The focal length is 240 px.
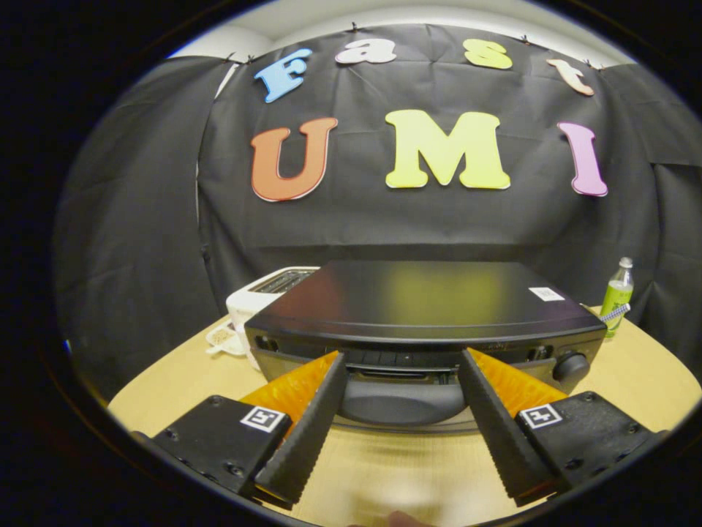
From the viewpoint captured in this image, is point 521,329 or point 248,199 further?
point 248,199

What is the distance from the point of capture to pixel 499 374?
93mm

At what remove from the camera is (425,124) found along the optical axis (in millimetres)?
574

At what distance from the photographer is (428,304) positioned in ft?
0.645

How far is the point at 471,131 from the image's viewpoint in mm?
540

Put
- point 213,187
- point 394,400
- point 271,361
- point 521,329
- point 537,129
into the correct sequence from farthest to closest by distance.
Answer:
point 213,187
point 537,129
point 271,361
point 521,329
point 394,400

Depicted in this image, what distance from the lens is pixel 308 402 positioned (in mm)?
90

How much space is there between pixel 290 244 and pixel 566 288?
0.856 meters

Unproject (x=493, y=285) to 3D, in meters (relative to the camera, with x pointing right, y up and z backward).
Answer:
(0.148, -0.026, -0.219)

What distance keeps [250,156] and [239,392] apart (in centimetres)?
80.6

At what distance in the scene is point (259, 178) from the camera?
0.712 meters

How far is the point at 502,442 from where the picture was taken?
51 mm

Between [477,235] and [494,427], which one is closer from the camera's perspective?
[494,427]

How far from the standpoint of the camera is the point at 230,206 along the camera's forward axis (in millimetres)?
738

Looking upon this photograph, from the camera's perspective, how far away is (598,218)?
424 mm

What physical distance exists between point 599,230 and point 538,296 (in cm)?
65.2

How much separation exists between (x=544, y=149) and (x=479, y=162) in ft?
0.790

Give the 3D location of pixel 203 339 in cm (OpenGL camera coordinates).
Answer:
(-36.1, -19.4, -46.1)

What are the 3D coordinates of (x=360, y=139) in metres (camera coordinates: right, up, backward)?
(0.009, 0.421, -0.625)

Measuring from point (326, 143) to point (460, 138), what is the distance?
398 mm

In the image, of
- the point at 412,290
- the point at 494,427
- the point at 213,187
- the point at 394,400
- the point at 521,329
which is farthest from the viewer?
the point at 213,187

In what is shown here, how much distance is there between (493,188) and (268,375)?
674mm

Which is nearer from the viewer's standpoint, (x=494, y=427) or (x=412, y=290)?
(x=494, y=427)
